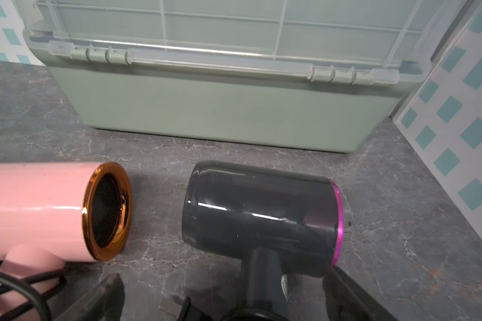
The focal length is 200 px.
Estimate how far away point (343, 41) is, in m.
0.193
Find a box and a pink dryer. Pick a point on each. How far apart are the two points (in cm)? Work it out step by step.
Box: pixel (217, 102), depth ≈ 24.2 cm
Pink dryer: pixel (14, 209), depth ≈ 14.1 cm
Difference in the image plane ≈ 17.4 cm
Depth difference = 24.2 - 14.1 = 10.1 cm
Total distance = sqrt(difference in the image plane^2 + depth difference^2) = sqrt(17.4^2 + 10.1^2) = 20.1 cm
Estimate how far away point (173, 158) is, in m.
0.268
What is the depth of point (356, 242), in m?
0.202
